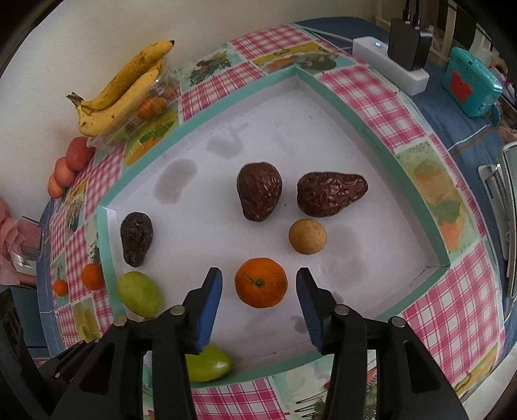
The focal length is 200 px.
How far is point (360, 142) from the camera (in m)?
0.148
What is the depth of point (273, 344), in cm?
14.0
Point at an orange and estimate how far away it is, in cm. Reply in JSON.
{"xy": [261, 280], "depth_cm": 12.4}
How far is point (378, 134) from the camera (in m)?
0.156
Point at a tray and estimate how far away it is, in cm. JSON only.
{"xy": [385, 253], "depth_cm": 13.2}
